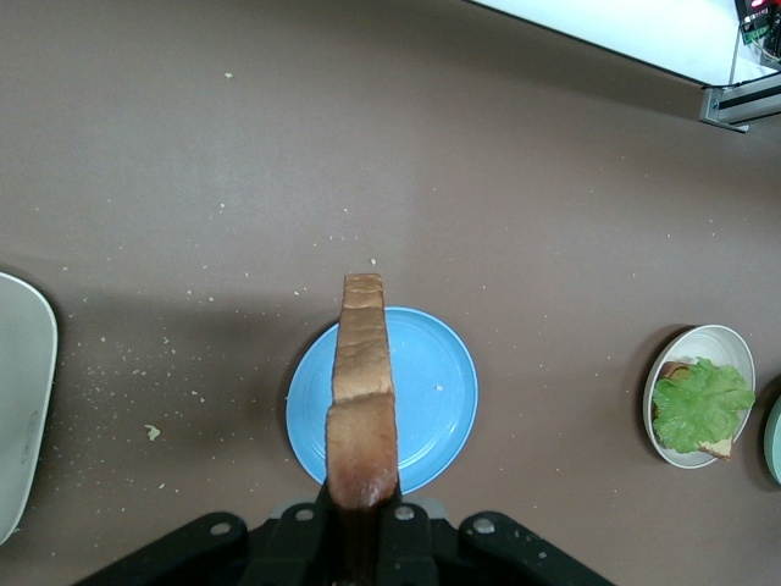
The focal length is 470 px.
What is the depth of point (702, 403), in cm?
61.0
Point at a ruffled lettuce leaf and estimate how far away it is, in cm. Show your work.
Pixel: (698, 403)
Edges: (681, 369), (719, 440)
Size in the image = sqrt((719 - 681)**2 + (440 - 369)**2) = 81 px
True size ~ 10.6 cm
Depth = focal length * true size / size in the image = 470 * 10.6 / 81 = 61.5 cm
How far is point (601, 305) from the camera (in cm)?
57.6
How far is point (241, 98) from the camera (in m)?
0.411
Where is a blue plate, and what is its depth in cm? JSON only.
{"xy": [435, 375], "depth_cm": 50.0}
